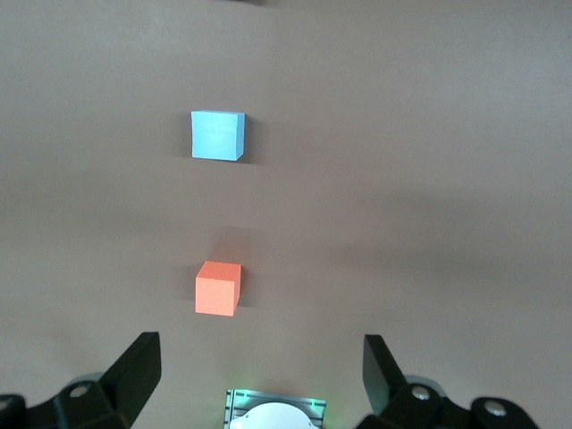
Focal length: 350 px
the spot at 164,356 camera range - 64.8 cm
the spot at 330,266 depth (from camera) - 57.5 cm
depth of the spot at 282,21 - 46.0 cm
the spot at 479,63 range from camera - 46.8 cm
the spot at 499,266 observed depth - 56.5 cm
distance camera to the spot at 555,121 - 48.9 cm
